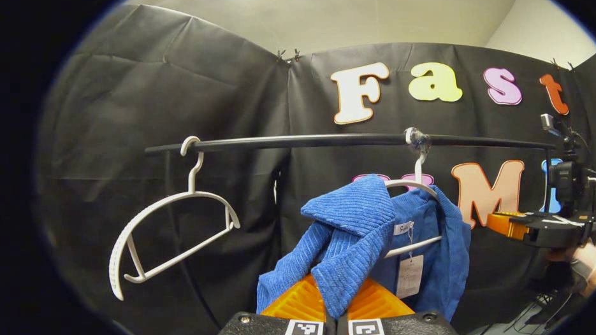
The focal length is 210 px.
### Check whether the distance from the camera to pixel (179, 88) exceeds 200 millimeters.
Yes.

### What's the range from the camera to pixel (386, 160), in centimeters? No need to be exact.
73 centimeters.

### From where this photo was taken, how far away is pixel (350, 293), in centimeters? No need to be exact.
9 centimeters.

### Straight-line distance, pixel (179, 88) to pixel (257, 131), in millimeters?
396 millimeters.

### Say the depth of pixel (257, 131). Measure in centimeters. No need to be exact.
84 centimeters.

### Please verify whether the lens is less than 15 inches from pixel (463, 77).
No.

